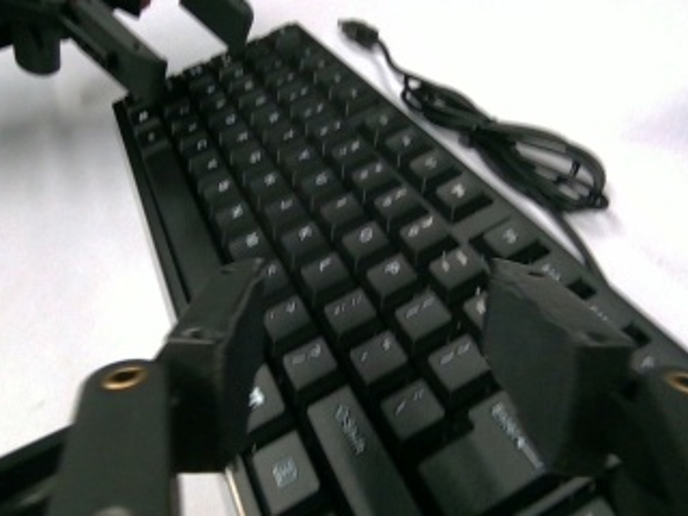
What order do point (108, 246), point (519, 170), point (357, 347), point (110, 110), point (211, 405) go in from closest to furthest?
point (211, 405), point (357, 347), point (519, 170), point (108, 246), point (110, 110)

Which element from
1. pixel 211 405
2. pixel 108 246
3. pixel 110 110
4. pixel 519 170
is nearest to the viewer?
pixel 211 405

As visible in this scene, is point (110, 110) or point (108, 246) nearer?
point (108, 246)

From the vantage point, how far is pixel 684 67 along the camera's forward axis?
24.0 cm

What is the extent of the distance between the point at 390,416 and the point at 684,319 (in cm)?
10.4

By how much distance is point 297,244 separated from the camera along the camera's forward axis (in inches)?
6.92

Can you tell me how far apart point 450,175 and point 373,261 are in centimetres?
5.0

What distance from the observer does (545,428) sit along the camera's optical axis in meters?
0.079

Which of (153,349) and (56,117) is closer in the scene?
(153,349)

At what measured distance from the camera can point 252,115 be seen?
0.238 m

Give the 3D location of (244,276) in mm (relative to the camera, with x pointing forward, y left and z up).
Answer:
(91, 20, -4)

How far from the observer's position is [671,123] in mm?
216

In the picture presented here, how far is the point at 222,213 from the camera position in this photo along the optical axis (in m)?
0.194

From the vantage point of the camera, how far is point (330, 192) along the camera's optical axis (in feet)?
0.627

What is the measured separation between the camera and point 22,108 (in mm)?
326

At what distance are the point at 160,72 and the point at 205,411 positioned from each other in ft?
0.556

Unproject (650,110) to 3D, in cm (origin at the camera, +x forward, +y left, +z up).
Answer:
(22.3, -14.4, 6.9)

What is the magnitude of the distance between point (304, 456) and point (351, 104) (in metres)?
0.163

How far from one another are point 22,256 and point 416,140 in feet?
0.650

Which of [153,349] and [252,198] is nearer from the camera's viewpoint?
[153,349]

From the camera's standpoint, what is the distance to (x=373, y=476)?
0.123 meters

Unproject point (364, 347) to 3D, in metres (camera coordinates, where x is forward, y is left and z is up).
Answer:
(0.145, -0.006, -0.028)
